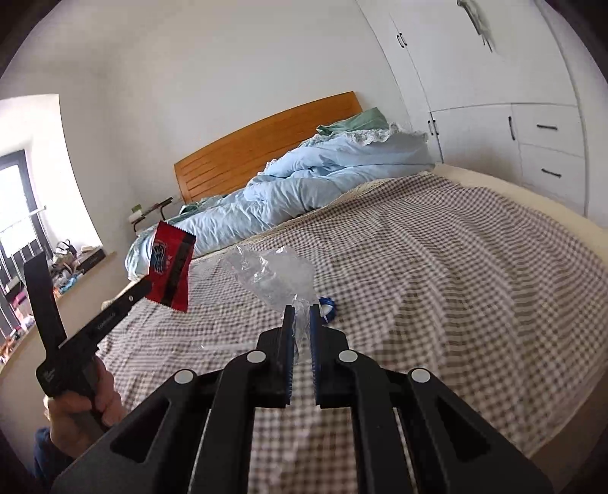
Prompt: If I'm looking through this camera, how far away is point (425, 210)?
Response: I'd say 55.8 cm.

Prompt: Okay, point (496, 167) versus point (225, 154): which one's closer to the camera?
Response: The nearer one is point (496, 167).

Prompt: Please identify which of point (201, 383) and point (205, 194) is nearest the camera.
Response: It's point (201, 383).

Prompt: Looking at this photo, what's the depth of point (234, 135)?
Response: It's about 177.2 cm away.

